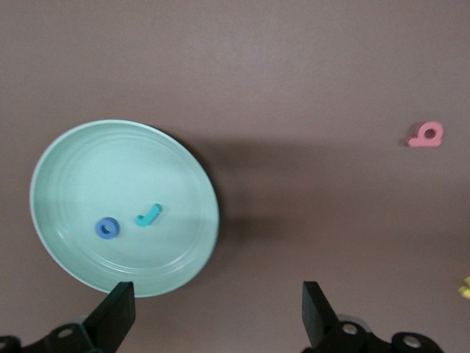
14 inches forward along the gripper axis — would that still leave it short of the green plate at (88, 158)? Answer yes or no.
no

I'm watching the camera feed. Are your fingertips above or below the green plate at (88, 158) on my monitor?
below

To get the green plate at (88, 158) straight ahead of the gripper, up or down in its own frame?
up

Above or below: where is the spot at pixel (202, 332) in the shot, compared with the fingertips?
below

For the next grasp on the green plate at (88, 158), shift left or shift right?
left

